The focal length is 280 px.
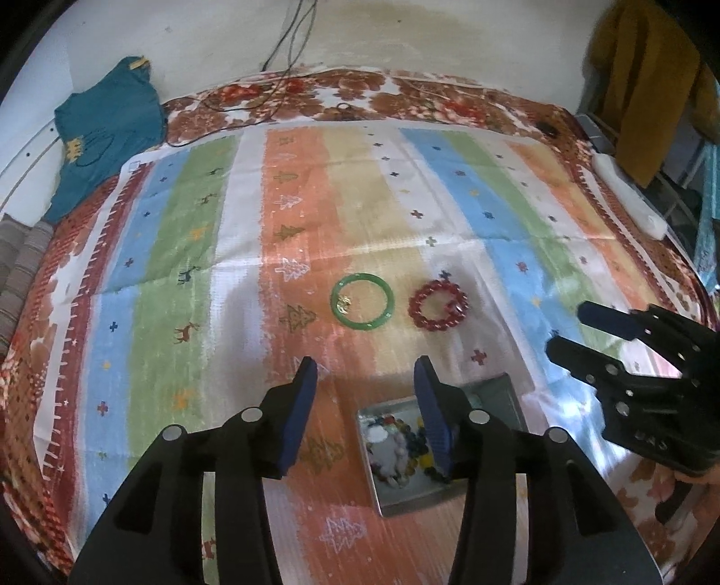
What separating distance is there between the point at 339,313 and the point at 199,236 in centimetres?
24.3

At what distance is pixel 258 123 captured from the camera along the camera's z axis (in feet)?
1.822

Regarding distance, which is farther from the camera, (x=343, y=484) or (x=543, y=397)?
(x=543, y=397)

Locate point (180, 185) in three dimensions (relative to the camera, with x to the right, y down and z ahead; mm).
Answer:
(-354, -215, 413)

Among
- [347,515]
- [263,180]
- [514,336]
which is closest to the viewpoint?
[347,515]

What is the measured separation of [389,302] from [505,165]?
0.515m

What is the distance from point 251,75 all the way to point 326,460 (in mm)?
1021

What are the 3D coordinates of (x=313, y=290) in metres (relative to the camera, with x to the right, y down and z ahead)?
(-0.061, -0.008, 0.324)

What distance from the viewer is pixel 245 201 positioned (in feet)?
1.291

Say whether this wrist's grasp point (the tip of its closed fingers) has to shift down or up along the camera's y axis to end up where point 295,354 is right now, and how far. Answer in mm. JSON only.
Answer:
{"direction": "down", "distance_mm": 24}

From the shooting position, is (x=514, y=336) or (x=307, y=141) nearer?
(x=514, y=336)

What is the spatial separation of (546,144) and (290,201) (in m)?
0.876

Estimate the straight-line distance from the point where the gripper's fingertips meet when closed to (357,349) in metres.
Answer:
0.161

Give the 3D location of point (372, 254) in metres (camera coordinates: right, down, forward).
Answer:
(0.010, -0.055, 0.359)

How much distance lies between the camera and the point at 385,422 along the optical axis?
0.247 metres

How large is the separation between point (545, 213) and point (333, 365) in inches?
20.58

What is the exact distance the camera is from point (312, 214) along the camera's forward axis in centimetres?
39.1

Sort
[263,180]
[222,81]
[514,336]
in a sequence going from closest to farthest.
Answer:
[514,336], [263,180], [222,81]

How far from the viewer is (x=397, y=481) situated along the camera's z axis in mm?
216

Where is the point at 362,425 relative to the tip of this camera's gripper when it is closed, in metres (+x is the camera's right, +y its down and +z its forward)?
(-0.001, 0.063, 0.064)

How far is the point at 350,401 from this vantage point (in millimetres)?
258

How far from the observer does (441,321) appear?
1.031 ft

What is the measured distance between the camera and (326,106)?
2.018ft

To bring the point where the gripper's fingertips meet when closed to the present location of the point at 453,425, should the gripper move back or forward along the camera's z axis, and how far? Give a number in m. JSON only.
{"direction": "back", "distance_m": 0.056}

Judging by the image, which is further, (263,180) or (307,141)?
(307,141)

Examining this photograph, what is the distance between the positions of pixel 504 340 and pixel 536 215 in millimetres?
321

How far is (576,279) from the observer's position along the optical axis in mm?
384
